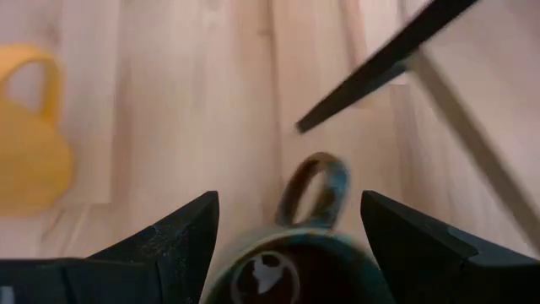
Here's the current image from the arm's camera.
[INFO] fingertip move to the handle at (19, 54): left: 14 cm, up: 5 cm, forward: 6 cm
